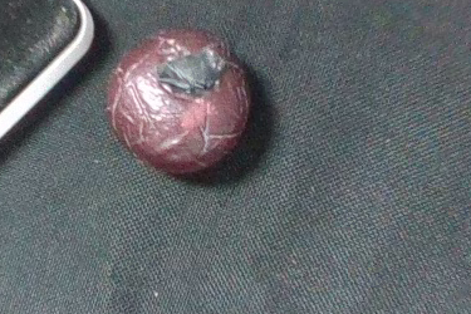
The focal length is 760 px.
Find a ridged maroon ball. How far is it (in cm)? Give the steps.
Pixel: (178, 96)
Edge pixels: (178, 30), (178, 173)
Span in pixels = 173 - 30 = 143 px
Real span ~ 5.5 cm
Distance from the camera = focal length * real span / span in pixels = 760 * 5.5 / 143 = 29.2 cm
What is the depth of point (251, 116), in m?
0.335
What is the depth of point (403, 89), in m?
0.329
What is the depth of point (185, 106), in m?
0.285
